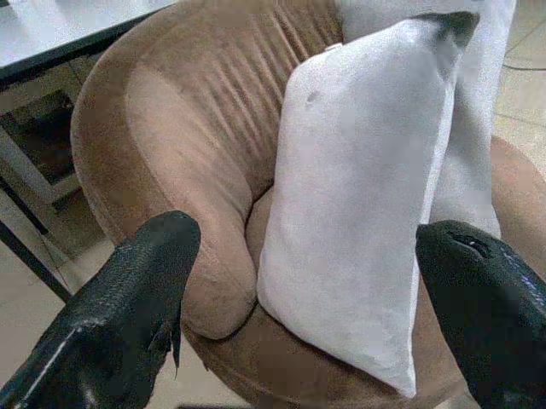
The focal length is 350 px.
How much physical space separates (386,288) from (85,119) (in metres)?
0.44

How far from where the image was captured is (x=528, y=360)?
63 mm

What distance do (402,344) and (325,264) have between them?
0.12 meters

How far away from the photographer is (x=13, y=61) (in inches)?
21.98

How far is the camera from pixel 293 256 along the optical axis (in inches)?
17.02

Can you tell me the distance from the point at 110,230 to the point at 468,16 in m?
0.45

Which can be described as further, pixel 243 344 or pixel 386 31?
pixel 243 344

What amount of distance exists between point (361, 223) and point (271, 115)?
36.3cm

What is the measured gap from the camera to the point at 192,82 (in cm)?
57.4

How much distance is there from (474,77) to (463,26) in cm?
14.5

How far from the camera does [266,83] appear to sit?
26.23 inches

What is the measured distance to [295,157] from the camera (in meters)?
0.45

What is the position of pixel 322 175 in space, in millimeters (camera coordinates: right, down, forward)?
(53, -33, 412)

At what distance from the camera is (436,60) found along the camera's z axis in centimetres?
35.3

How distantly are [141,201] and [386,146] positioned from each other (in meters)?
0.29

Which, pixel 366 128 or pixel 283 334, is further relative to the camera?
pixel 283 334

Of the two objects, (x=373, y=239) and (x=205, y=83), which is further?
(x=205, y=83)

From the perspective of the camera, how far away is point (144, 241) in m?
0.08

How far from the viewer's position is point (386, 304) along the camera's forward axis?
0.39m

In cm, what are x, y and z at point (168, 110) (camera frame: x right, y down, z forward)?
(-16.3, -13.9, 52.0)

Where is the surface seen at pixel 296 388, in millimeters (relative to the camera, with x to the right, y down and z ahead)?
(25, 251, 470)
